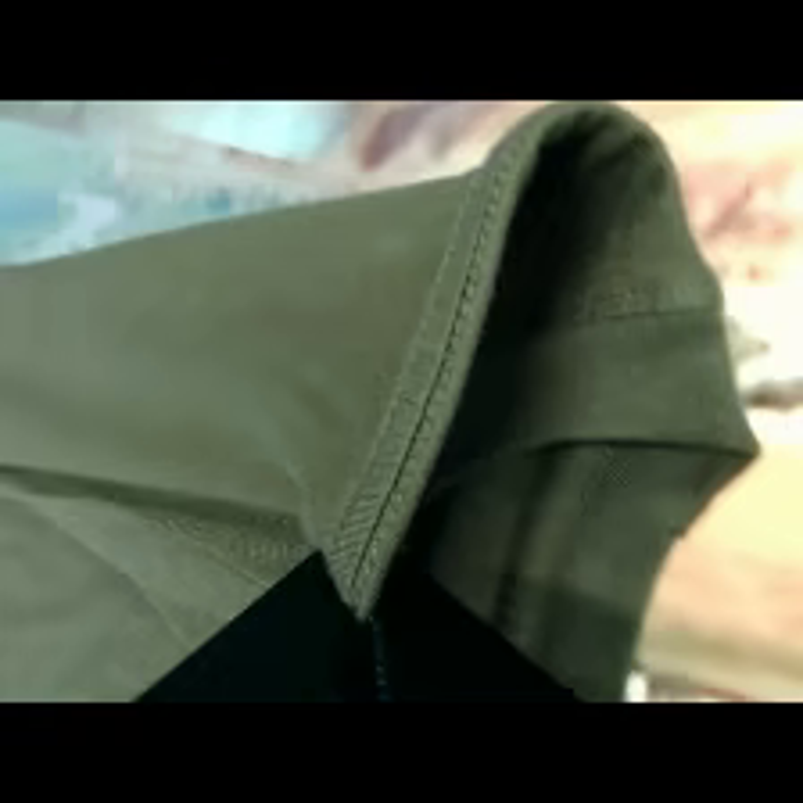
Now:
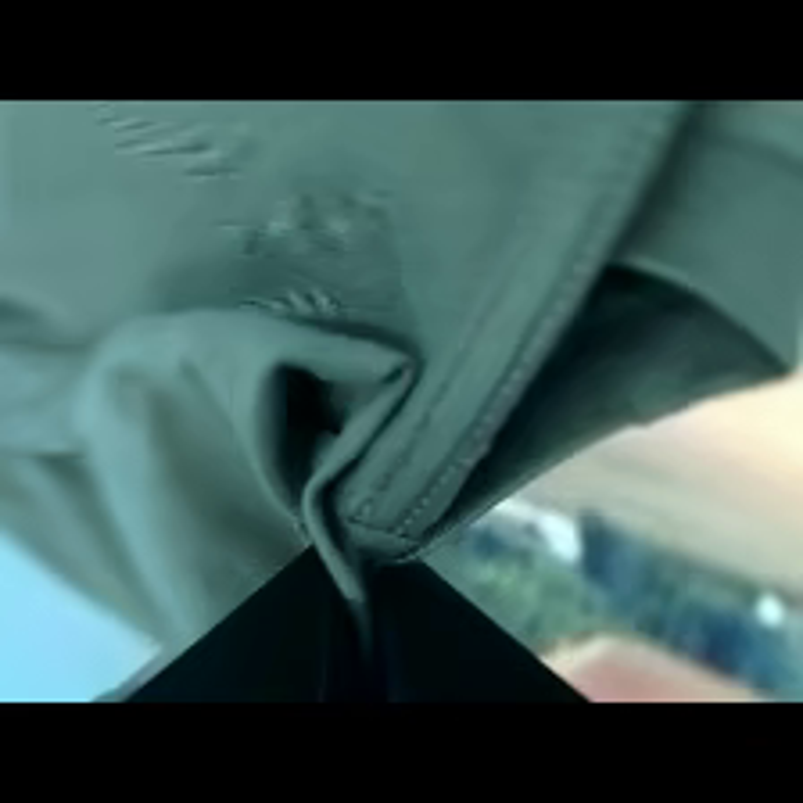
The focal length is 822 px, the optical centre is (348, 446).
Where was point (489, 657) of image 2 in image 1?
on the gripper
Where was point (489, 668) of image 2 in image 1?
on the gripper
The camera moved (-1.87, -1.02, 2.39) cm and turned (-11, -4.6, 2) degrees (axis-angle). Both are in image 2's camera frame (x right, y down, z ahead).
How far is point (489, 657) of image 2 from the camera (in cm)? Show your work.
In image 1: it moves with the camera, so can't triangulate
Depth by eye ≈ 13.5 cm
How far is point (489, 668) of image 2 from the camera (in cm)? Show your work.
In image 1: it moves with the camera, so can't triangulate
Depth by eye ≈ 13.2 cm
